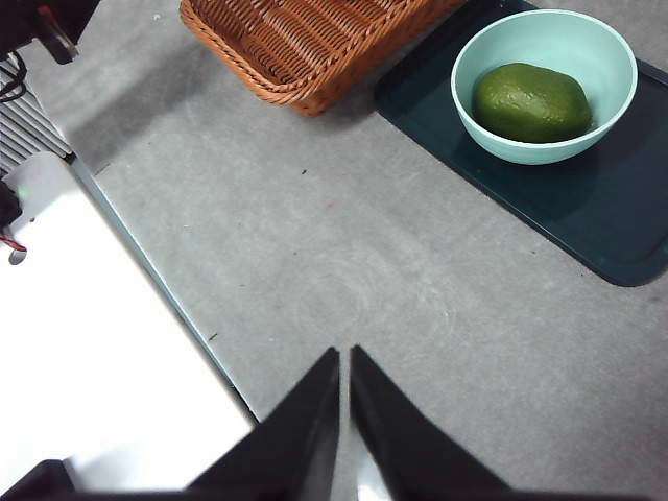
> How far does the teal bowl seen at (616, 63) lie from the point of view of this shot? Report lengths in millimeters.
326 millimeters or so.
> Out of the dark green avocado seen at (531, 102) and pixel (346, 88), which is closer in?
Going with the dark green avocado seen at (531, 102).
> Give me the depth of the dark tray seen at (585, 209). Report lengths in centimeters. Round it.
It's 34 centimeters away.
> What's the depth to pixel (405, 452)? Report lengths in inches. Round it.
Around 3 inches.
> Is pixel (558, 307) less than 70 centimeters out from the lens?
Yes
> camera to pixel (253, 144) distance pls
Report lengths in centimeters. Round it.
44 centimeters.
